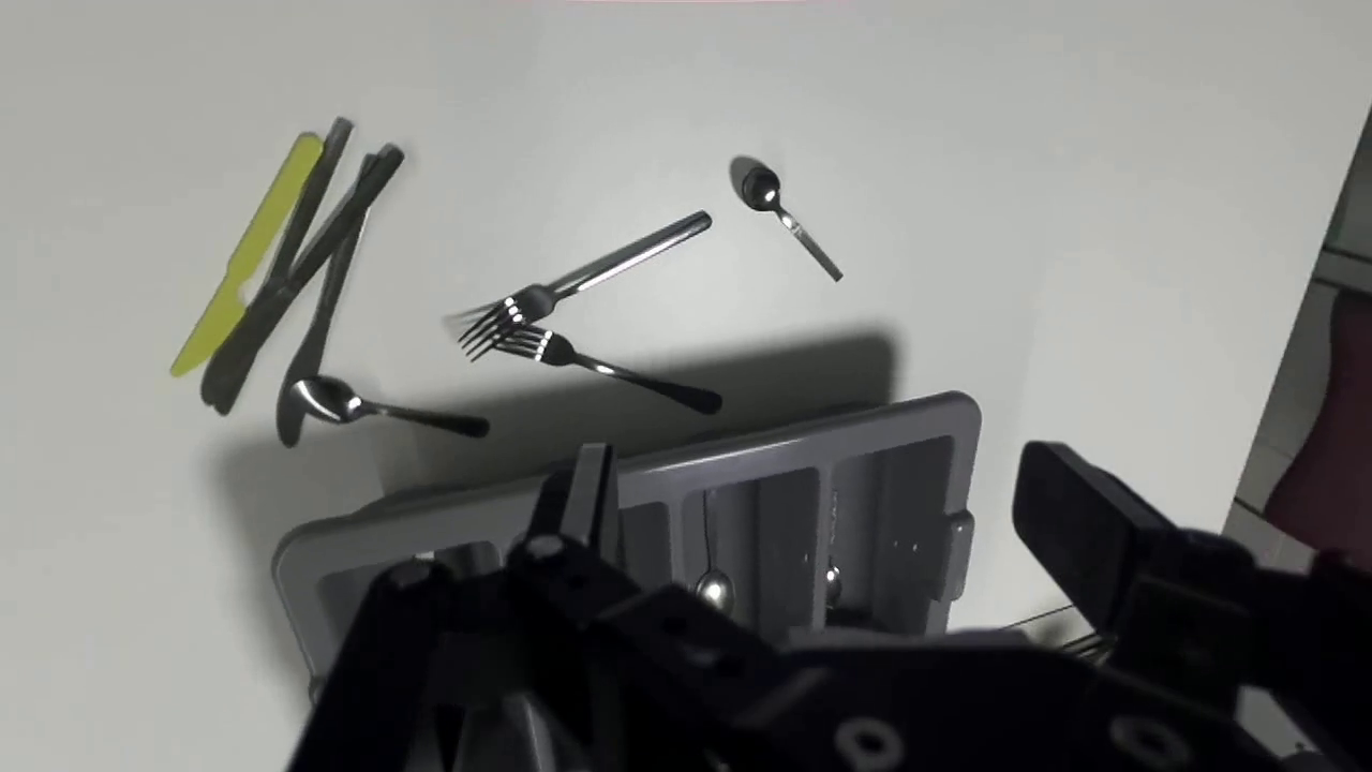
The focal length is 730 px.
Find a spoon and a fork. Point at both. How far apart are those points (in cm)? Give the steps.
Spoon: pixel (759, 189), depth: about 53.7 cm
Fork: pixel (536, 344), depth: about 54.8 cm
Difference across the image: about 20.0 cm
Depth difference = 54.8 - 53.7 = 1.1 cm
Distance = sqrt(difference across the image^2 + depth difference^2) = sqrt(20.0^2 + 1.1^2) = 20.0 cm
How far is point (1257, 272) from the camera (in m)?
0.770
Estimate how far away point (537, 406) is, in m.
0.572
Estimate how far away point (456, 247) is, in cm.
50.2
